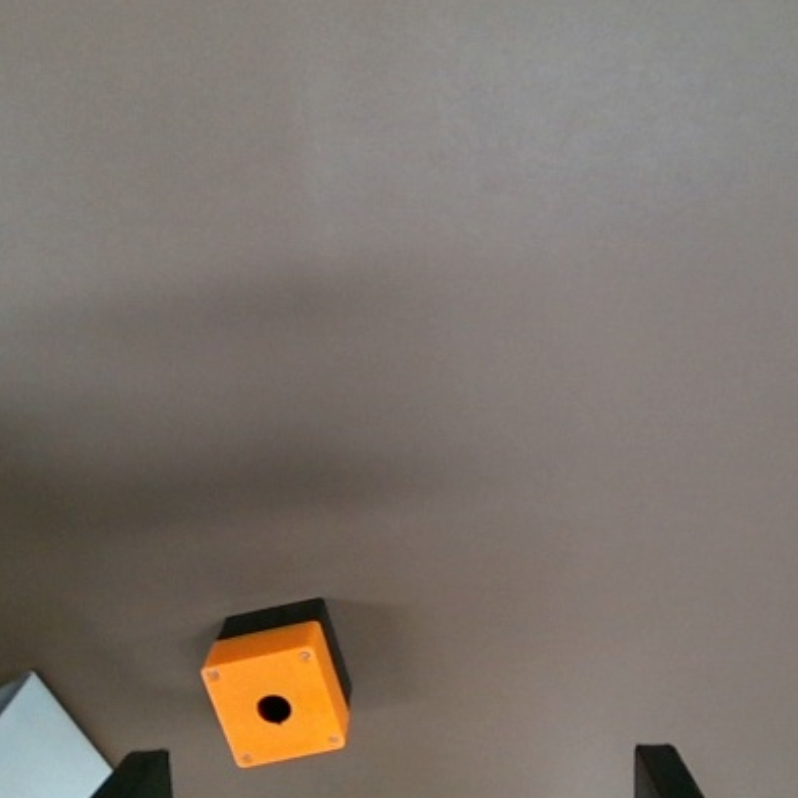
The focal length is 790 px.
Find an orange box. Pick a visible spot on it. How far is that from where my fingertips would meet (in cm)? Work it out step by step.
Where the fingertips would meet: pixel (403, 758), depth: about 16.4 cm
Orange box: pixel (277, 681), depth: about 48.3 cm
Forward = object depth - fingertip depth = 48.3 - 16.4 = 31.9 cm
Right of the fingertips: about -9.9 cm
Down from the fingertips: about 6.9 cm
Straight-line distance = sqrt(forward^2 + right^2 + down^2) = sqrt(31.9^2 + (-9.9)^2 + 6.9^2) = 34.1 cm
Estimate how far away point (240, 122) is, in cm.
43.2
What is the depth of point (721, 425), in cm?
50.4
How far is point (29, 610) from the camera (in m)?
0.527
